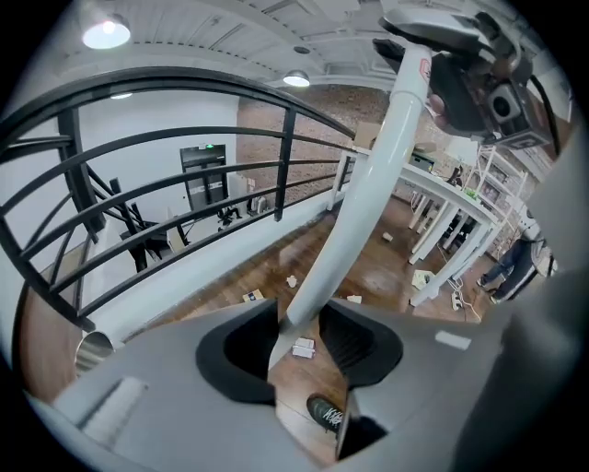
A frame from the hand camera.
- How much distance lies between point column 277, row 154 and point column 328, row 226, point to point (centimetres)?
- 413 centimetres.
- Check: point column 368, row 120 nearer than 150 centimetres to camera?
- Nope.
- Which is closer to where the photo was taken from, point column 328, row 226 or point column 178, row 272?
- Point column 178, row 272.
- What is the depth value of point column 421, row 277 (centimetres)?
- 96 centimetres.
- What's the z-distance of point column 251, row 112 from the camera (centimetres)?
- 422 centimetres.
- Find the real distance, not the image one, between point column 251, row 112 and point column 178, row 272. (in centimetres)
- 610 centimetres.
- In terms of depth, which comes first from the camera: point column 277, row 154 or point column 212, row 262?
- Point column 212, row 262.
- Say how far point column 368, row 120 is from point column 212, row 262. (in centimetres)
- 399 centimetres.
